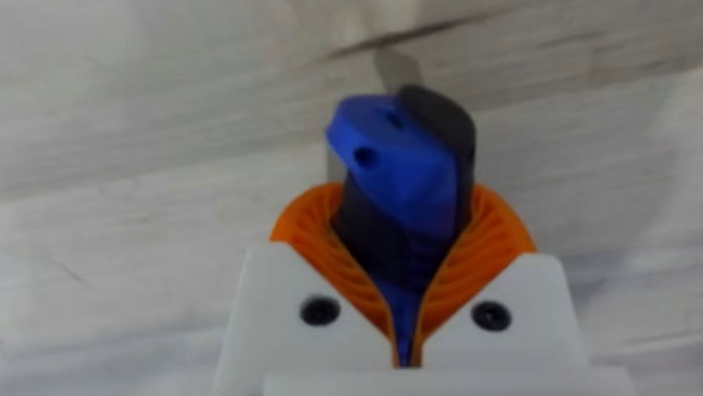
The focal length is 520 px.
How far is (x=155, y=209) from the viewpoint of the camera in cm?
24.3

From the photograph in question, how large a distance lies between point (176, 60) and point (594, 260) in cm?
20.1

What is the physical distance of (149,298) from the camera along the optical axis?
0.277 metres

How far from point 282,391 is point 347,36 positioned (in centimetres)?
12.8

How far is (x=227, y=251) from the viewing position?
25.4cm

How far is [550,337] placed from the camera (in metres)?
0.118

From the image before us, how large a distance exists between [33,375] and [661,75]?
357 mm

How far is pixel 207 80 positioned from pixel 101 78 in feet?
0.135

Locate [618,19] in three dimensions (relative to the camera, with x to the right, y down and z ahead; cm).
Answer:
(9.2, -6.2, 17.0)

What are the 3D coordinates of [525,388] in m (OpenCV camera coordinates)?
(0.034, 0.038, 0.102)

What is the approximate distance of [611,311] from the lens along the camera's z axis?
0.838 feet

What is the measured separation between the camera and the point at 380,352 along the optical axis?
118mm

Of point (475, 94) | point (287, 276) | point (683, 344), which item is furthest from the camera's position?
point (683, 344)

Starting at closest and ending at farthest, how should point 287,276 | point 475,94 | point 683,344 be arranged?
1. point 287,276
2. point 475,94
3. point 683,344

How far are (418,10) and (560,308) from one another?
0.359ft

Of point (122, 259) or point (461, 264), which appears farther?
point (122, 259)

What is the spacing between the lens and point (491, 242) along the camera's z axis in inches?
5.81

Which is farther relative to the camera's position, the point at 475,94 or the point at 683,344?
the point at 683,344

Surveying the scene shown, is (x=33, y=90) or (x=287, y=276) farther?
(x=33, y=90)

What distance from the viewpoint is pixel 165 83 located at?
20.6cm

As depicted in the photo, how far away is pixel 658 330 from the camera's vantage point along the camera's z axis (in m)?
0.260

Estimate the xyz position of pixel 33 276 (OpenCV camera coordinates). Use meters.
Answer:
(-0.158, 0.039, 0.273)

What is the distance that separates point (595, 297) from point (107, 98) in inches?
9.36
